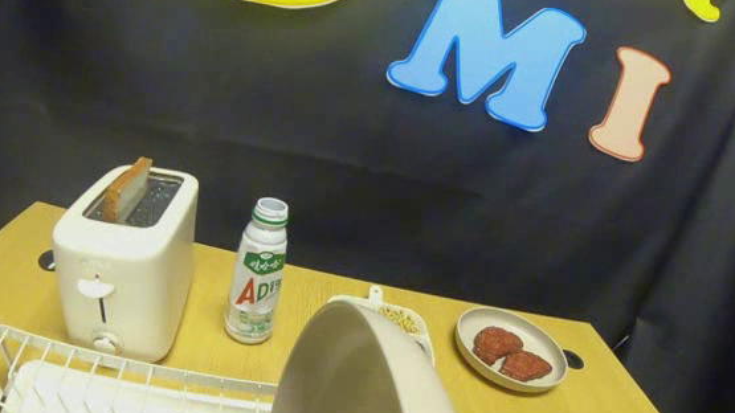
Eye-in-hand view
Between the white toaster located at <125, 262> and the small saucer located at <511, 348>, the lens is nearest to the white toaster.
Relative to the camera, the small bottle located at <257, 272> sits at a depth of 17.7 inches.
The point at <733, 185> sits 33.4 inches from the camera.
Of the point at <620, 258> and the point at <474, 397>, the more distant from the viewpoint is the point at <620, 258>.
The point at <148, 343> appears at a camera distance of 15.3 inches.
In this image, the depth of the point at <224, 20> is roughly 25.9 inches.
